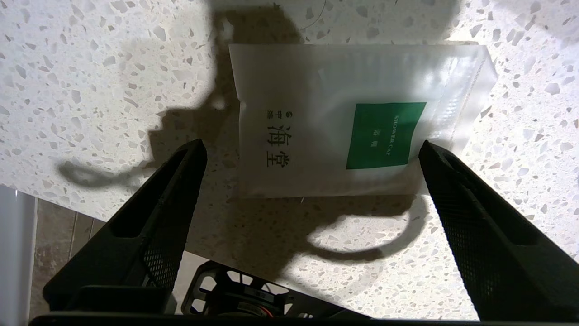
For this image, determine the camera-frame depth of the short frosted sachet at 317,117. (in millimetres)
118 mm
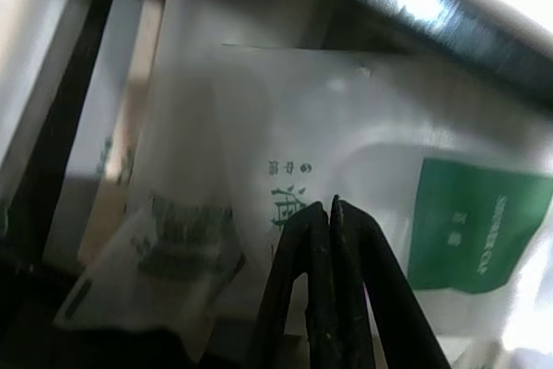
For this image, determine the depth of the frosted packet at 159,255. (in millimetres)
139 mm
